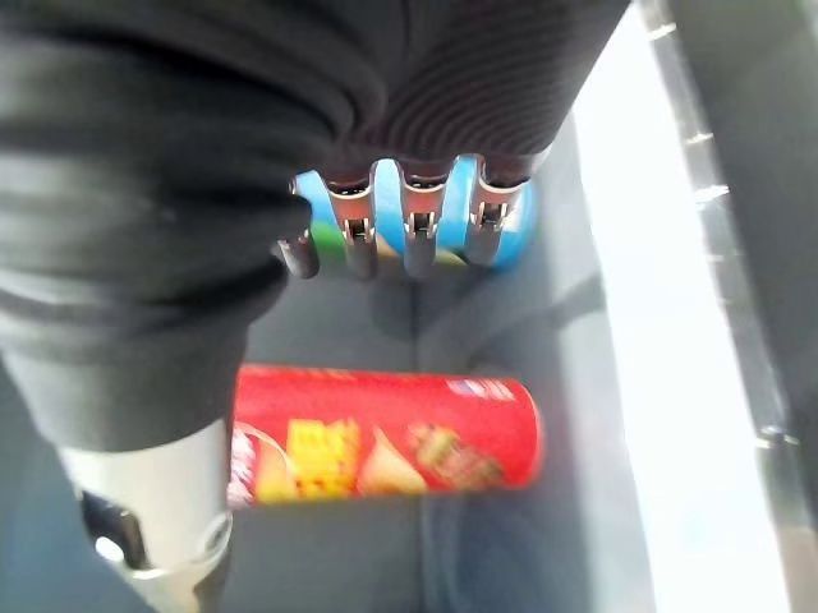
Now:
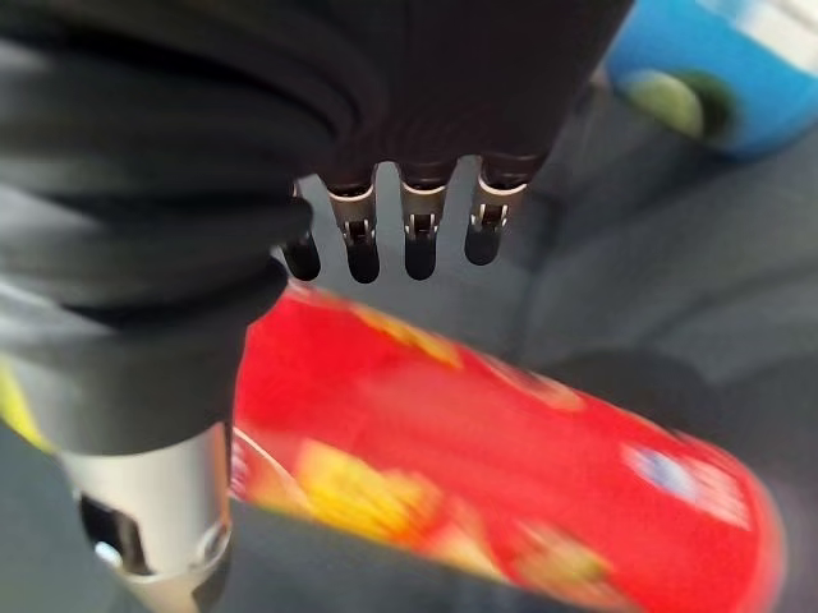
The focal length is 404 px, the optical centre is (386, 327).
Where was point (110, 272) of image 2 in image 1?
on the gripper
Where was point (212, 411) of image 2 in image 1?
on the gripper
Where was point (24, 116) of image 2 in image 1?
on the gripper
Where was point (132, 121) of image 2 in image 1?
on the gripper
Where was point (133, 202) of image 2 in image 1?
on the gripper
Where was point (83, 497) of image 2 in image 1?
on the gripper
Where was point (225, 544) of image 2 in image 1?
on the gripper
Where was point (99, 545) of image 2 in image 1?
on the gripper
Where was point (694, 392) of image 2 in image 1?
hidden
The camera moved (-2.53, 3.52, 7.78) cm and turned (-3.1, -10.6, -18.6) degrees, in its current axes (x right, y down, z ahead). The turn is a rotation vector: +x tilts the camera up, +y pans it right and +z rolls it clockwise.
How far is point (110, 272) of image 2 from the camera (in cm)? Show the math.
In image 1: it moves with the camera, so can't triangulate
Depth by eye ≈ 4.8 cm
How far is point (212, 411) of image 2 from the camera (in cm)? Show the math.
In image 1: it moves with the camera, so can't triangulate
Depth by eye ≈ 6.5 cm
